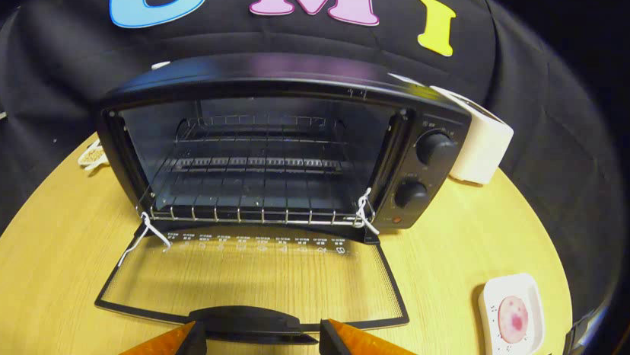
* **the toaster oven at (425, 116) depth estimate:** 20.1 cm
* **range to the spot at (431, 134):** 21.2 cm
* **lens-to-tabletop at (60, 245) distance:** 20.8 cm
* **range the spot at (272, 70) to the spot at (434, 116):** 14.5 cm
* **camera-nearest of the spot at (434, 281) and the spot at (272, 70):** The spot at (272, 70)
* **the spot at (370, 132) distance from lens:** 26.5 cm
* **the spot at (434, 116) z-depth:** 20.1 cm
* **the spot at (449, 120) camera range:** 20.3 cm
